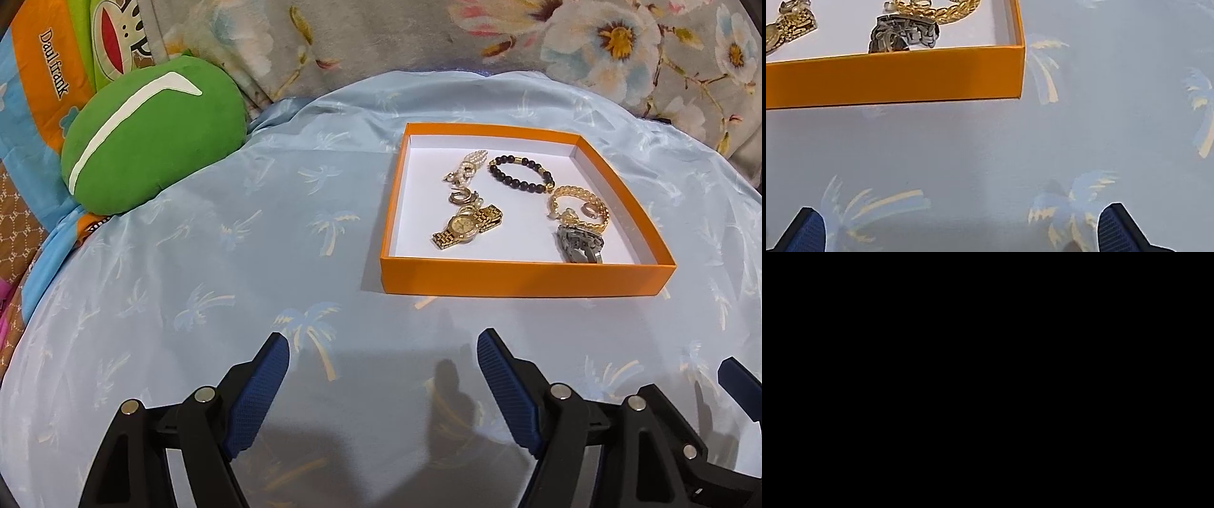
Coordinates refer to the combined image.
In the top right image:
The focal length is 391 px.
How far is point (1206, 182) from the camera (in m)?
0.143
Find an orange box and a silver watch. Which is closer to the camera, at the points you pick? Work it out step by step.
Orange box: pixel (847, 80), depth ≈ 17.6 cm
Silver watch: pixel (903, 36), depth ≈ 20.9 cm
Compare the depths: 17.6 < 20.9
Closer: orange box
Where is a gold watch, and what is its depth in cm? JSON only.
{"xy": [775, 36], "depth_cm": 22.4}
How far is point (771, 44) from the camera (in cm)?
22.3
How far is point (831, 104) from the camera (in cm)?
18.7
